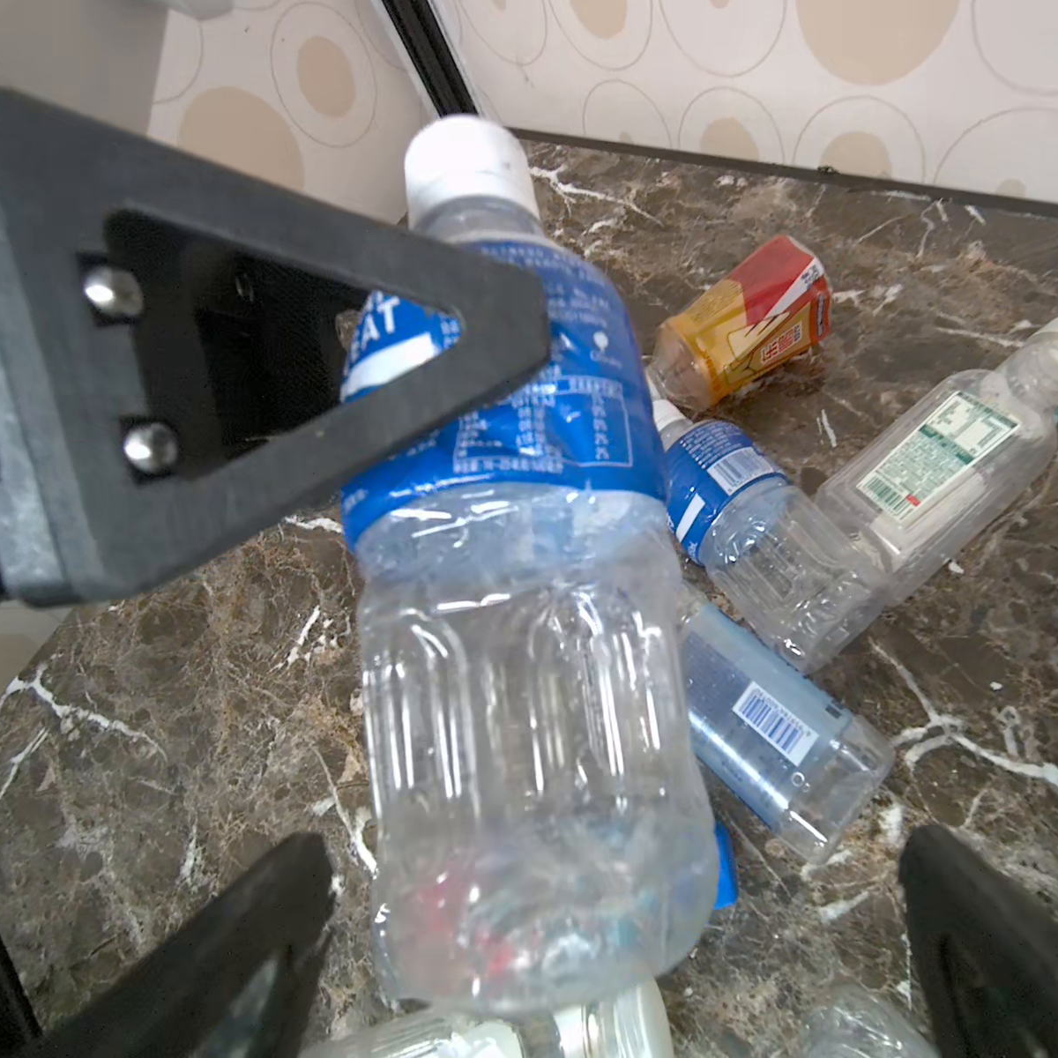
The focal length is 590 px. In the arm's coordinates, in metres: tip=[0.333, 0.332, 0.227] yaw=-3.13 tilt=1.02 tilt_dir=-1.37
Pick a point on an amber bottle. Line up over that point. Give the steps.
Amber bottle: pixel (741, 330)
Spot straight below the gripper: (747, 877)
Error right in the picture ≈ 0.033 m
Error up in the picture ≈ 0.260 m
Picture right, in the arm's axes = (cos(yaw), sin(yaw)) = (cos(-3.13), sin(-3.13)) = (-1.000, -0.012)
Picture up, in the arm's axes = (-sin(yaw), cos(yaw)) = (0.012, -1.000)
Move = error right × picture right + error up × picture up = 0.033 × (-1.000, -0.012) + 0.260 × (0.012, -1.000) = (-0.030, -0.260) m
New position = tip + move = (0.333, 0.332) + (-0.030, -0.260) = (0.303, 0.072) m
Distance to move = √((-0.030)² + (-0.260)²) = 0.262 m
Already lined up (within 0.02 m)? 0.262 ≥ 0.02, so no
